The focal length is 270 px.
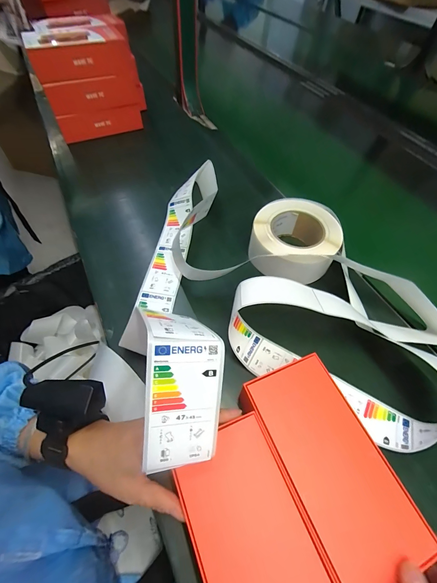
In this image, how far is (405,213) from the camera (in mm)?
1749

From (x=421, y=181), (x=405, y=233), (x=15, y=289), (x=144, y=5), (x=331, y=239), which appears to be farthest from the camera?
(x=405, y=233)

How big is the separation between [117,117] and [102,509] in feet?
2.346

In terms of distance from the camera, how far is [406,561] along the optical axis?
21.2cm

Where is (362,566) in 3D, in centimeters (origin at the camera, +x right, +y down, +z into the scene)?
(11.4, 21.7, 21.5)

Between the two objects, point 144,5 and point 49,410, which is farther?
point 144,5

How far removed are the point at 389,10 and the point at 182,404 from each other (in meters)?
2.721

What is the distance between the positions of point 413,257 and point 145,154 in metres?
1.945

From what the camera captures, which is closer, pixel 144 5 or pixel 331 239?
pixel 331 239

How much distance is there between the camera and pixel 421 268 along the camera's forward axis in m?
1.896

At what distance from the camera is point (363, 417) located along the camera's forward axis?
1.056 feet

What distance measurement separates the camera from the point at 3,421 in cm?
26.2

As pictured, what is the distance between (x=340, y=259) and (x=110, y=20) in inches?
26.57

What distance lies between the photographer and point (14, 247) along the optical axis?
73.9 cm

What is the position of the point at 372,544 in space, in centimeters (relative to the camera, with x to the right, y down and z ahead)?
(12.6, 20.8, 22.4)

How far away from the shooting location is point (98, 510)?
319mm

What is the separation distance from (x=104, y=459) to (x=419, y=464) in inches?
12.99

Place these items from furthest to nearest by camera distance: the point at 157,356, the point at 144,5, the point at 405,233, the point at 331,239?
the point at 405,233 → the point at 144,5 → the point at 331,239 → the point at 157,356

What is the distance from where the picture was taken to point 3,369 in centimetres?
28.9

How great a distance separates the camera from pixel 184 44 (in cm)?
63.9

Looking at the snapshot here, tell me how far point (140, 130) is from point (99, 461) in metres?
0.683

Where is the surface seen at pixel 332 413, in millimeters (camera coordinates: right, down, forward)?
(119, 126, 283)

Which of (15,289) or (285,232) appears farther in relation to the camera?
(15,289)
